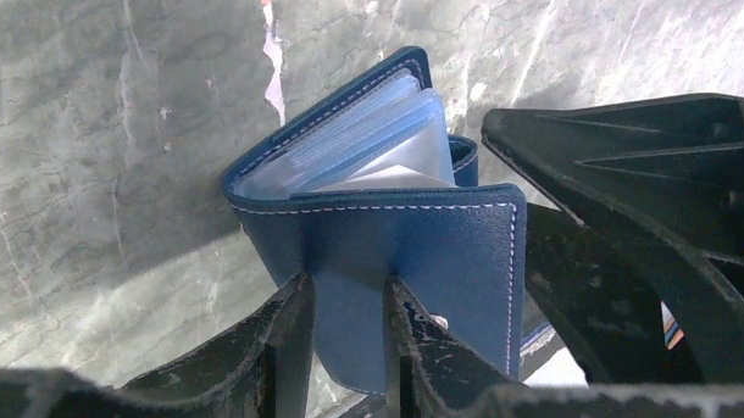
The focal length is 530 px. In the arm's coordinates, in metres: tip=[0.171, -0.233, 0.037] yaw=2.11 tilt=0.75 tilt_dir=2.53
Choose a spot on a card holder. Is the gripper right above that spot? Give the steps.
Card holder: pixel (437, 235)
Going straight down, the gripper lands at: (347, 279)
Offset right in the image ≈ 0.012 m
Offset up in the image ≈ 0.021 m
Image right, in the arm's axes = (cos(yaw), sin(yaw)) = (cos(2.11), sin(2.11)) = (-0.513, 0.858)
Image up, in the arm's axes = (-sin(yaw), cos(yaw)) = (-0.858, -0.513)
Move = offset right * image right + offset up * image up = 0.012 * (-0.513, 0.858) + 0.021 * (-0.858, -0.513) = (-0.024, 0.000) m
New position = tip + move = (0.171, -0.233) + (-0.024, 0.000) = (0.147, -0.233) m
Distance to move = sqrt((-0.024)^2 + 0.000^2) = 0.024 m
Lined up (within 0.02 m)? 0.024 >= 0.02, so no
